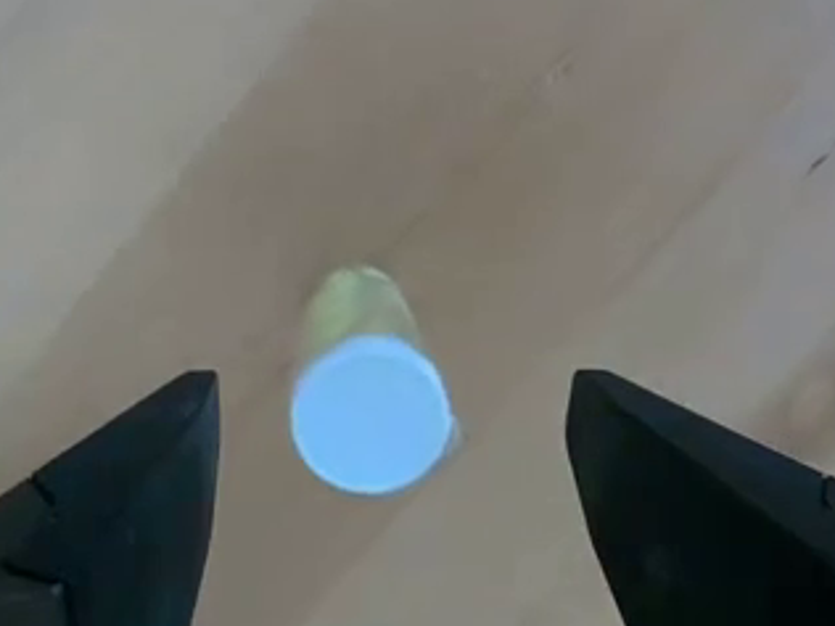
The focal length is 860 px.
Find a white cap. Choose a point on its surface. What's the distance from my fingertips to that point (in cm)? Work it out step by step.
Where the fingertips would meet: at (391, 415), depth ≈ 11.0 cm
White cap: at (371, 402), depth ≈ 14.5 cm
Forward = object depth - fingertip depth = 14.5 - 11.0 = 3.5 cm
Right of the fingertips ≈ 0.0 cm
Down from the fingertips ≈ 0.4 cm
Straight-line distance = √(forward² + right² + down²) = √(3.5² + 0.0² + 0.4²) = 3.5 cm
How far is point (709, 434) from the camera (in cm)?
8.4
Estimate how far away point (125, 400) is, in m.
0.21
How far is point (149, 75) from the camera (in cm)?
19.0
